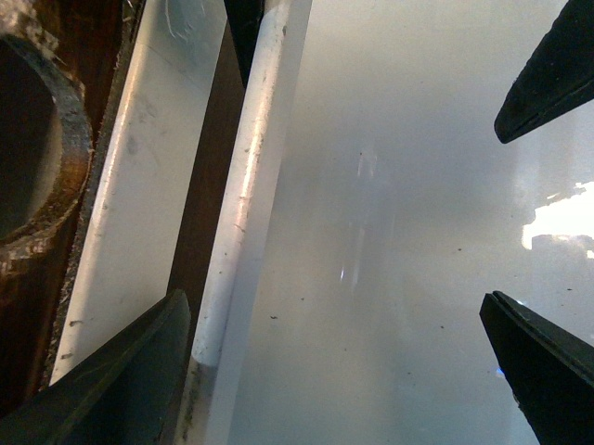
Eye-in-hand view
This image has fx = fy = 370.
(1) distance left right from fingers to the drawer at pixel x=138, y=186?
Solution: left 4.7 centimeters
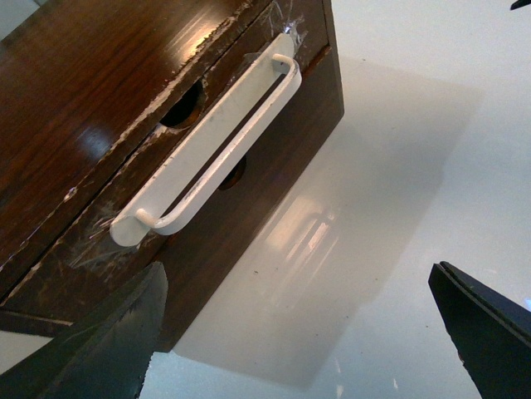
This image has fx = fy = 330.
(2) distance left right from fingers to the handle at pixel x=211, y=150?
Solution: left 4.8 centimeters
